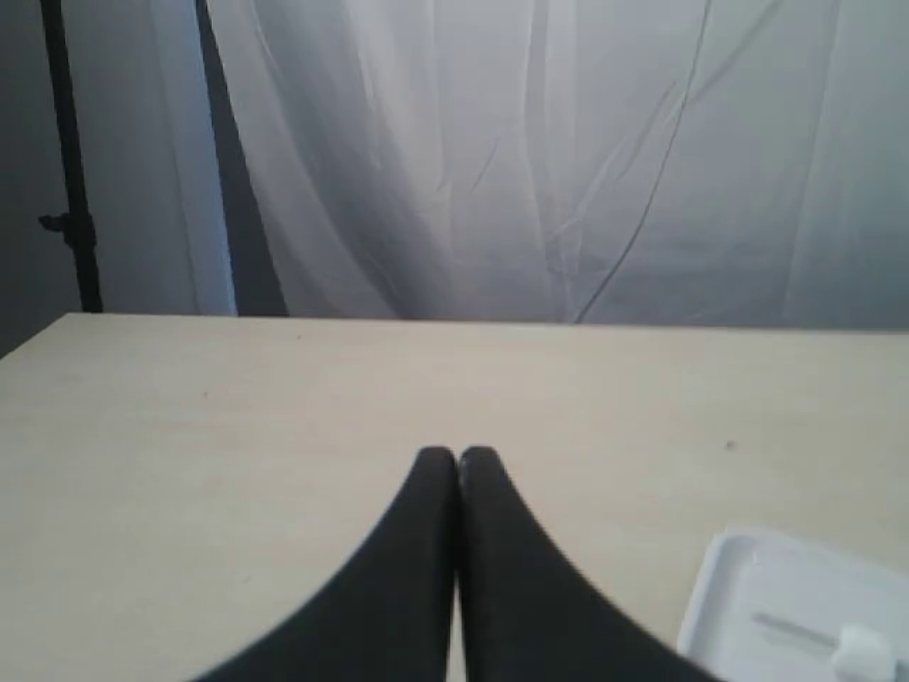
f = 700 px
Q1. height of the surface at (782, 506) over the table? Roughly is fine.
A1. ~0 cm

